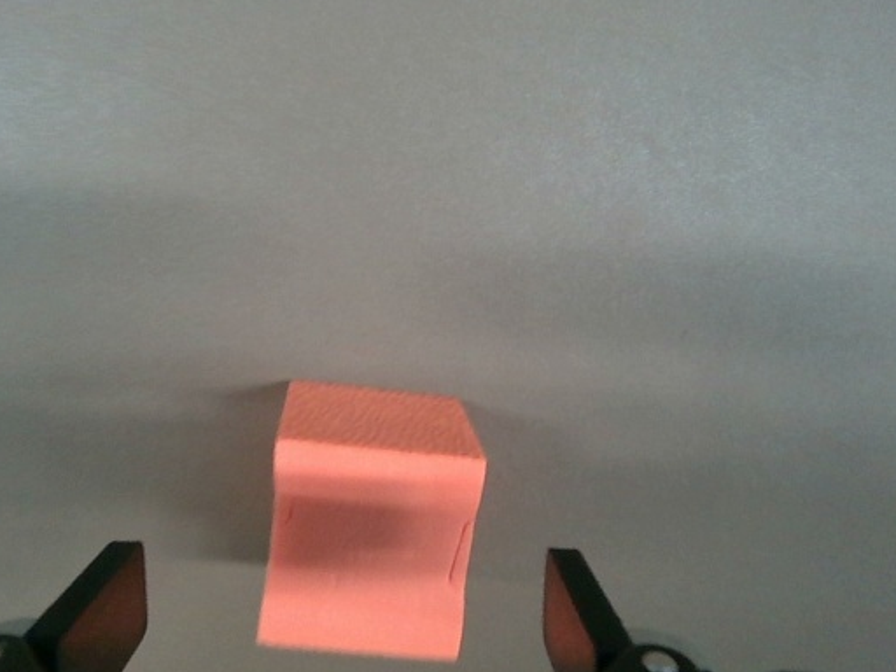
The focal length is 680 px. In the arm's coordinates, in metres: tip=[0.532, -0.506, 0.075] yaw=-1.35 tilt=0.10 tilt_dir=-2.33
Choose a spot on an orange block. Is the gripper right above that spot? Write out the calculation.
Orange block: at (377, 469)
Spot straight below the gripper: (346, 553)
Error right in the image ~ 0.008 m
Error up in the image ~ 0.023 m
Image right, in the arm's axes = (cos(yaw), sin(yaw)) = (cos(-1.35), sin(-1.35)) = (0.219, -0.976)
Image up, in the arm's axes = (-sin(yaw), cos(yaw)) = (0.976, 0.219)
Move = error right * image right + error up * image up = 0.008 * (0.219, -0.976) + 0.023 * (0.976, 0.219) = (0.024, -0.003) m
New position = tip + move = (0.532, -0.506) + (0.024, -0.003) = (0.556, -0.509) m
Distance to move = sqrt(0.024**2 + (-0.003)**2) = 0.024 m
Lined up (within 0.02 m)? 0.024 >= 0.02, so no
